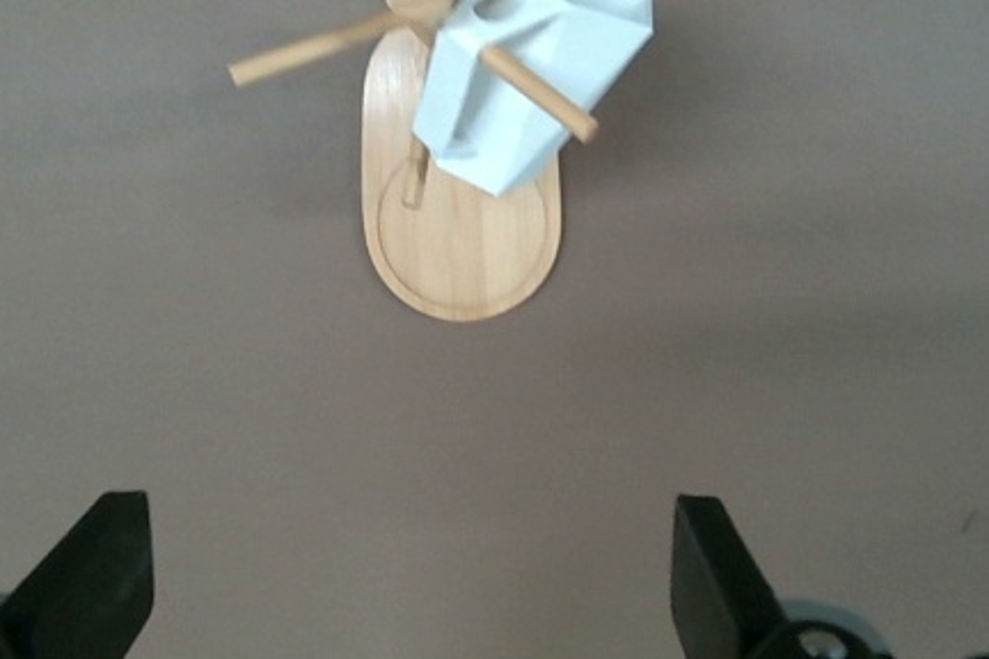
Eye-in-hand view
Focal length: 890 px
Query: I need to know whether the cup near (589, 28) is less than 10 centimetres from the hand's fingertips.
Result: no
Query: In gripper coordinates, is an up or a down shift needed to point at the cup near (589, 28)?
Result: up
